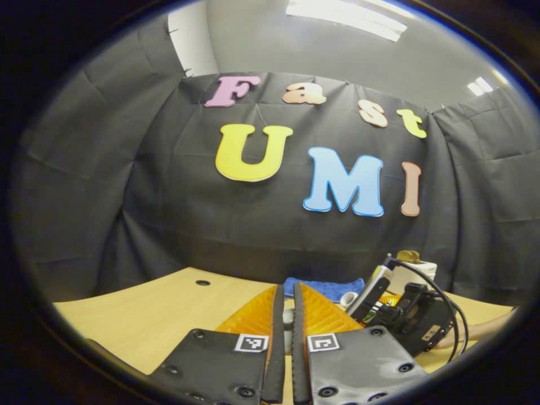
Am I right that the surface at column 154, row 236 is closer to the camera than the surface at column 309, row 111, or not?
yes
